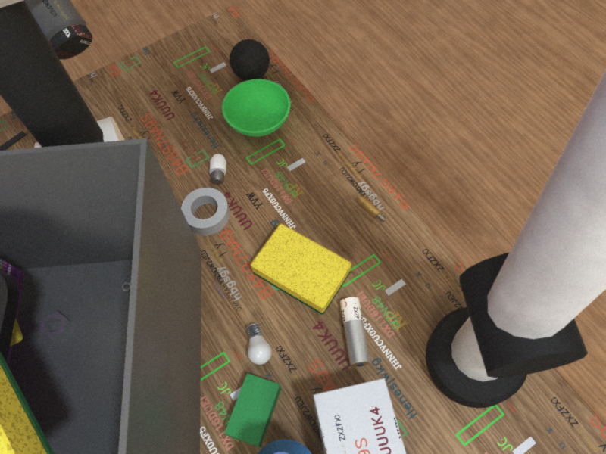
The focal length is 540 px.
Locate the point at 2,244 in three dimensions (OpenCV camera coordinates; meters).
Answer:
(-0.316, 0.018, 0.565)

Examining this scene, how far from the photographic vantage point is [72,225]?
1.781 ft

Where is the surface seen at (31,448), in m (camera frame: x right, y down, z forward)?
(-0.185, 0.151, 0.365)

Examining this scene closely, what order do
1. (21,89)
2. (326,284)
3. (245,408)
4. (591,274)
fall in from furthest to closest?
(326,284) > (245,408) > (21,89) > (591,274)

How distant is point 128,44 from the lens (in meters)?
1.803

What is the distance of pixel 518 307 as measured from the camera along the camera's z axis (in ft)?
1.142

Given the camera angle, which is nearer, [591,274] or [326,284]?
[591,274]

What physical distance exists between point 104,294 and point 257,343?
0.189 metres

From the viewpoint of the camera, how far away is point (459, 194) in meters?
1.496

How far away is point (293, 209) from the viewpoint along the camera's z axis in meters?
0.652

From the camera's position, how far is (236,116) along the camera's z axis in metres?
0.710

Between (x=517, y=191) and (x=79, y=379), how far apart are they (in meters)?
1.276

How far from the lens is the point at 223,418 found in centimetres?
54.4

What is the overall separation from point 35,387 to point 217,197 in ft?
0.924

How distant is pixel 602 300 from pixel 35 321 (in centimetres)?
128.9

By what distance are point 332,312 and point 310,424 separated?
0.393ft

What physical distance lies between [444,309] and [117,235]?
361 millimetres

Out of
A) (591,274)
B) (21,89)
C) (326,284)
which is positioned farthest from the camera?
(326,284)

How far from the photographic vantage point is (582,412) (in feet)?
1.755

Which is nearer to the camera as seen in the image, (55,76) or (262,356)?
(55,76)

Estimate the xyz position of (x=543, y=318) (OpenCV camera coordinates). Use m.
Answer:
(0.153, 0.058, 0.341)

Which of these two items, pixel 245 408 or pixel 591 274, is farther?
pixel 245 408

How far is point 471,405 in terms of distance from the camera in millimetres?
527
